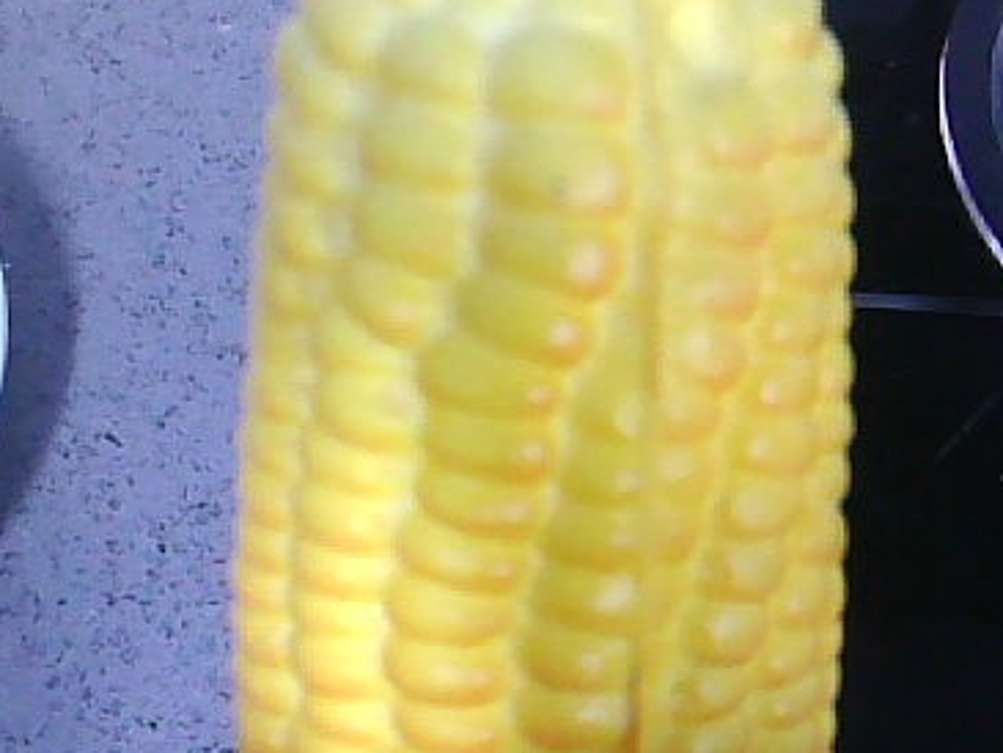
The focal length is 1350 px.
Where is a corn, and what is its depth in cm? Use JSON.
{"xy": [548, 386], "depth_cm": 8.3}
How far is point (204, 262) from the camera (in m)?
0.35
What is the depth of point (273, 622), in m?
0.09
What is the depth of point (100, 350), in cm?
33.6
